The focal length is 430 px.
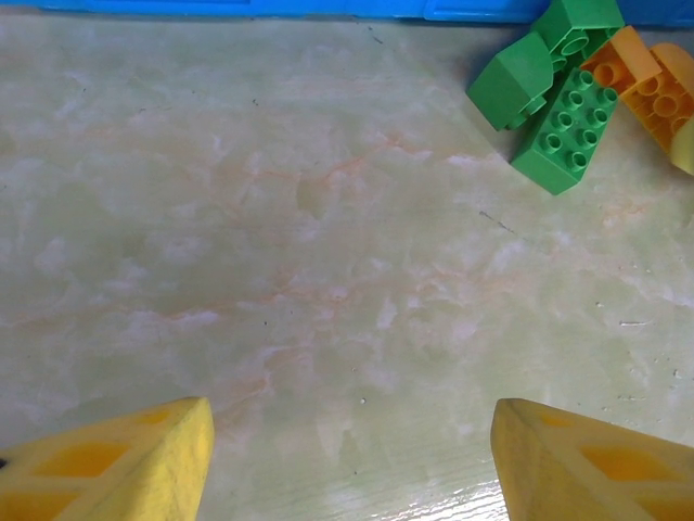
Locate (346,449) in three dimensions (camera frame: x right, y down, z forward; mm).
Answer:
(0, 80, 179)

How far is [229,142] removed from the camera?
20.1cm

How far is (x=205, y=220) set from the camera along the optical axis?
190mm

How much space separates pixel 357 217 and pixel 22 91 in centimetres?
15.9

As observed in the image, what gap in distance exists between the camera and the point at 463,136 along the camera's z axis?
0.752 feet

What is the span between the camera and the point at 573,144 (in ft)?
0.718

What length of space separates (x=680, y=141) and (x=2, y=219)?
32.7cm

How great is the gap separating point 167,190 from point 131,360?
0.074 meters

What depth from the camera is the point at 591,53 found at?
0.224 m

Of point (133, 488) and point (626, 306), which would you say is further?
point (626, 306)

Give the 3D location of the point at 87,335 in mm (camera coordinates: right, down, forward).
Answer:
(-104, 30, 169)

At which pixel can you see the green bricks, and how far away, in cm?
[560, 119], 21.6 cm

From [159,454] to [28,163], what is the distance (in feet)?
0.554

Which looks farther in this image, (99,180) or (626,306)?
(626,306)

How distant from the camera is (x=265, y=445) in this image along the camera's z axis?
0.173m

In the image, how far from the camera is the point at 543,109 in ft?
0.748

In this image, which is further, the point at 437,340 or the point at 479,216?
the point at 479,216

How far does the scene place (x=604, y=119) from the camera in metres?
0.225
